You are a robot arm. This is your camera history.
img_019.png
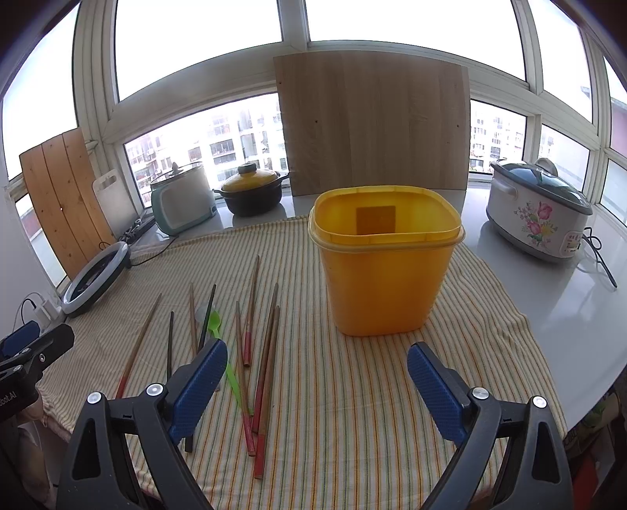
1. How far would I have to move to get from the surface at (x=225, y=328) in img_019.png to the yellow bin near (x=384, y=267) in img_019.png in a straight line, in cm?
Estimated: 22 cm.
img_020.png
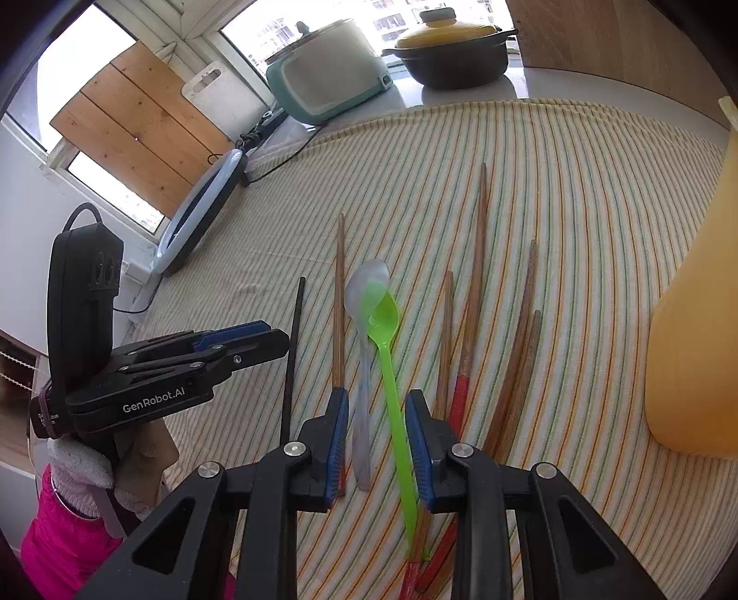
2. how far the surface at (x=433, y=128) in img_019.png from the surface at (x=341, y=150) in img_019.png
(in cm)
Roughly 28 cm in a straight line.
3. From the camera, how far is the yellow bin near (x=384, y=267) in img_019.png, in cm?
20 cm from the camera.
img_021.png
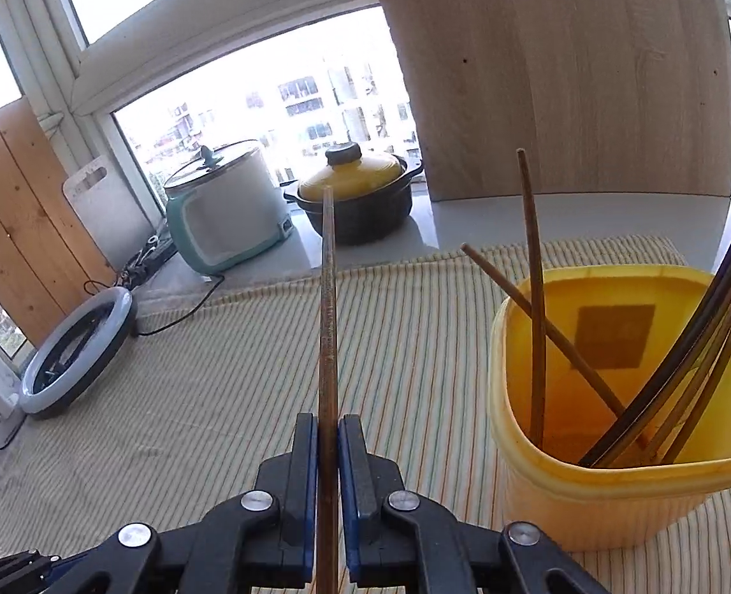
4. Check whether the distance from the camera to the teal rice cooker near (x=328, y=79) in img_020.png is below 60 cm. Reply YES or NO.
YES
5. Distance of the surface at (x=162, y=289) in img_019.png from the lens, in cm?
Approximately 38 cm.
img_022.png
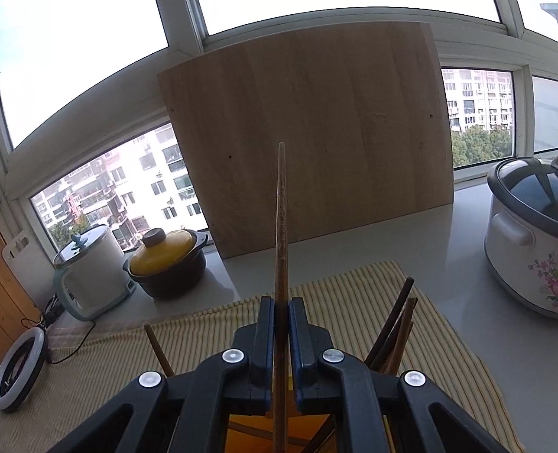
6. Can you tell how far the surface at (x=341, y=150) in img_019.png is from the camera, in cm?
I'd estimate 58 cm.
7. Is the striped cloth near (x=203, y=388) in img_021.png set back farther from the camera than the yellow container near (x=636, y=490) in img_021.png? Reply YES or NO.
YES
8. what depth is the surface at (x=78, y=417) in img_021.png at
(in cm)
The camera is 38 cm from the surface at (x=78, y=417) in img_021.png.
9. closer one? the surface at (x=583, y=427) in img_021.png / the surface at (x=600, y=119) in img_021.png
Pretty sure it's the surface at (x=583, y=427) in img_021.png.
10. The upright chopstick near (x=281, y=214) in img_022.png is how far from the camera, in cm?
Roughly 15 cm.
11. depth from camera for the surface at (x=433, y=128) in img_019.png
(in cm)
Somewhere near 52 cm.
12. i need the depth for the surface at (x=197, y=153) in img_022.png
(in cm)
47 cm or so.
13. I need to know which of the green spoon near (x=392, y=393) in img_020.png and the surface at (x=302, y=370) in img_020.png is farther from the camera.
The surface at (x=302, y=370) in img_020.png is the more distant one.
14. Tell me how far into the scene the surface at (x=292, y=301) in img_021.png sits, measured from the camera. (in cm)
Depth: 46 cm.
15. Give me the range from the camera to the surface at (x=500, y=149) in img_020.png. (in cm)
I'd estimate 20 cm.
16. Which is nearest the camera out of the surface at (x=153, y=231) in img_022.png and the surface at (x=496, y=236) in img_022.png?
Should be the surface at (x=496, y=236) in img_022.png.
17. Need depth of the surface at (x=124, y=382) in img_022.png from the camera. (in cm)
That's 31 cm.
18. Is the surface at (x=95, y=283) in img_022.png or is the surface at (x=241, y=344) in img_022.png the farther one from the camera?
The surface at (x=95, y=283) in img_022.png is the more distant one.
